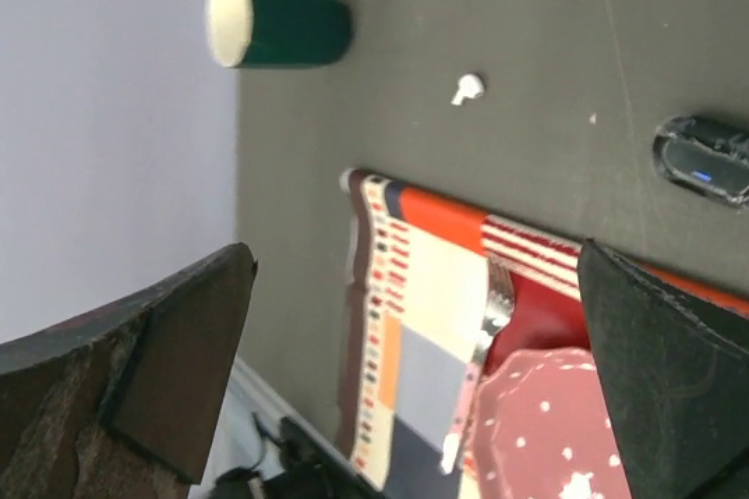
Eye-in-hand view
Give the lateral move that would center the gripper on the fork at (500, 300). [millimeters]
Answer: 57 millimetres right.
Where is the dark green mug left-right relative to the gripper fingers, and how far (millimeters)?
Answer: 130 millimetres left.
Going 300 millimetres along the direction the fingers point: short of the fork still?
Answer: No.
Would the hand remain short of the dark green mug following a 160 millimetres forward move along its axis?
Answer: Yes.
